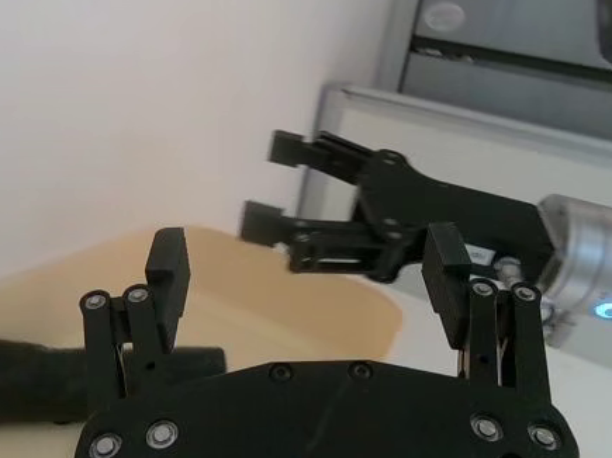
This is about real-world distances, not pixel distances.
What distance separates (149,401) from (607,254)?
237mm

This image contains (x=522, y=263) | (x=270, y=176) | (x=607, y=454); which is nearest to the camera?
(x=522, y=263)

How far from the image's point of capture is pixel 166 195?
56.0cm

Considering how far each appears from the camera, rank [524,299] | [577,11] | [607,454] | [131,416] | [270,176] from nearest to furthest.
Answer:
[131,416], [524,299], [607,454], [270,176], [577,11]

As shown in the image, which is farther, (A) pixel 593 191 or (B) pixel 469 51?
(B) pixel 469 51

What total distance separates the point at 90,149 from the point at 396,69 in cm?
82.3

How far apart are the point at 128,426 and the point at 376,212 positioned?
0.176 metres

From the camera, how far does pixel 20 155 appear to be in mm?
379

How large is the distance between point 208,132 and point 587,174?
567mm

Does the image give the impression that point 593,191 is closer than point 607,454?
No

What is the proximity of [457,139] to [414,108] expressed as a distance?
83 millimetres

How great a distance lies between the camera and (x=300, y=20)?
711mm

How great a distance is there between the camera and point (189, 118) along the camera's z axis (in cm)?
54.8

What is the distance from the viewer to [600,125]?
3.656 feet

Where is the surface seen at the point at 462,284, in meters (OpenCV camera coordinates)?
(0.046, 0.016, 0.166)

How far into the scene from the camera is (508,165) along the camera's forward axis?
840 mm

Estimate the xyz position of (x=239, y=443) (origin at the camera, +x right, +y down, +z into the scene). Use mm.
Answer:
(-14, 44, 116)

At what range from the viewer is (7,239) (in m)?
0.390

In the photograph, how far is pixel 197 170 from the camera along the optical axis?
1.944 ft

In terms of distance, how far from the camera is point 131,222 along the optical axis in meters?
0.523

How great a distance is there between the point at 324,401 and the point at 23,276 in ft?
1.183

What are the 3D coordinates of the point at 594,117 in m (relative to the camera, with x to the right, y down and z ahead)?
(0.579, -0.226, 1.114)

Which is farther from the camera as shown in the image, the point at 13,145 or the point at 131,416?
the point at 13,145
